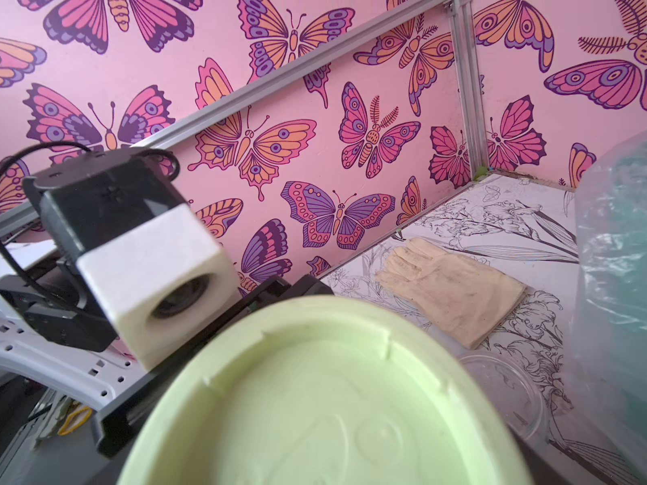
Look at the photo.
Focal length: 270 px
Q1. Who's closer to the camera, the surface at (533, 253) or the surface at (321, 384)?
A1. surface at (321, 384)

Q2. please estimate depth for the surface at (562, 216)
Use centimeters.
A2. 48.2

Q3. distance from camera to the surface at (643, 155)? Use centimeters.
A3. 14.4

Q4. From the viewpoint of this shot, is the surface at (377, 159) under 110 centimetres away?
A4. yes

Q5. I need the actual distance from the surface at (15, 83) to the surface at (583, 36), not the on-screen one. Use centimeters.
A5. 91.0

